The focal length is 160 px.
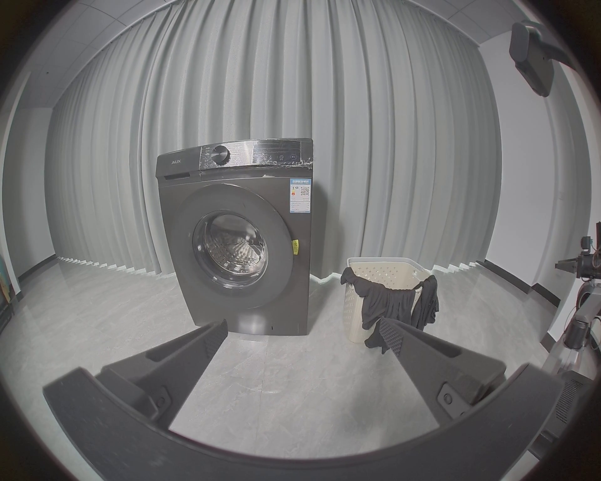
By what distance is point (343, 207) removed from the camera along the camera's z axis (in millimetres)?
1128

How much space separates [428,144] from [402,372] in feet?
4.82

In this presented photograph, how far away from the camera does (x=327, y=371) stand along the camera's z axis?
21.75 inches

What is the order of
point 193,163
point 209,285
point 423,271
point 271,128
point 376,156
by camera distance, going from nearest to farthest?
point 193,163 → point 209,285 → point 423,271 → point 271,128 → point 376,156

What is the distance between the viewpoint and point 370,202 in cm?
111.7

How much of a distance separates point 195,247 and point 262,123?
2.730 ft

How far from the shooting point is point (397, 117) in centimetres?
91.2

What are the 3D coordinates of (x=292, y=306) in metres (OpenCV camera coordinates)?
(-0.032, 0.279, 0.654)

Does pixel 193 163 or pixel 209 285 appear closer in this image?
pixel 193 163

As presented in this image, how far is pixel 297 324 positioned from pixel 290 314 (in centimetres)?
7.0

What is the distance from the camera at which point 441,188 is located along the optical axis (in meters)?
1.06

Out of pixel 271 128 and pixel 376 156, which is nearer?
pixel 271 128

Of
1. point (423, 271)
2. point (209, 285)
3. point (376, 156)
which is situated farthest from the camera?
point (376, 156)

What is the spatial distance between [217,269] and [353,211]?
91.0 cm

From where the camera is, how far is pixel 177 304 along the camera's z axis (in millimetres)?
868

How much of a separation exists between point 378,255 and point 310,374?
969 millimetres

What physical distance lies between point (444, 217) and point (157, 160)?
189.6 cm

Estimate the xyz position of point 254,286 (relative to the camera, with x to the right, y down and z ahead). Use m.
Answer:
(-0.170, 0.173, 0.586)

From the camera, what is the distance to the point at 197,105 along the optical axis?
819 mm

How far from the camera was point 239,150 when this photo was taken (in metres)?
0.46

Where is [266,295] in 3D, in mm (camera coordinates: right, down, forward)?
(-123, 204, 578)

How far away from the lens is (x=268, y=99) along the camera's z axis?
800 millimetres

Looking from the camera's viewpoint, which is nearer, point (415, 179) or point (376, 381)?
point (376, 381)
